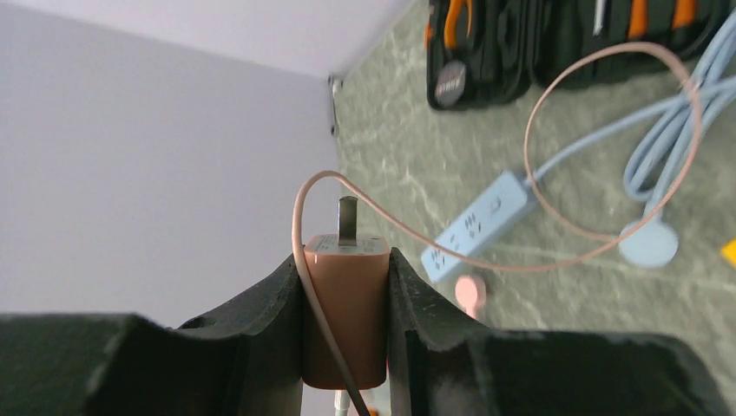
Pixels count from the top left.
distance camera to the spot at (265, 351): 6.9 centimetres.
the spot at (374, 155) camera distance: 65.1 centimetres.
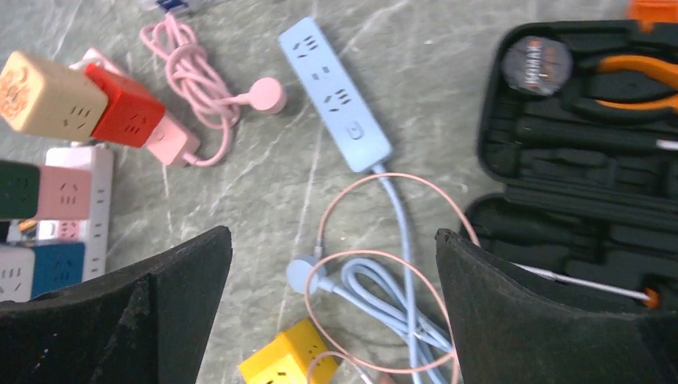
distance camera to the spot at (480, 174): 32.9 centimetres.
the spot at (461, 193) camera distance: 33.2 centimetres.
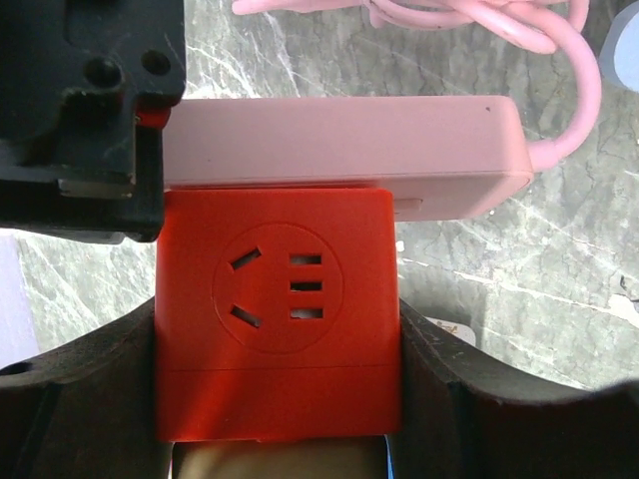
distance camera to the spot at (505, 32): 16.9 centimetres.
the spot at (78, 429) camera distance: 6.6 centimetres.
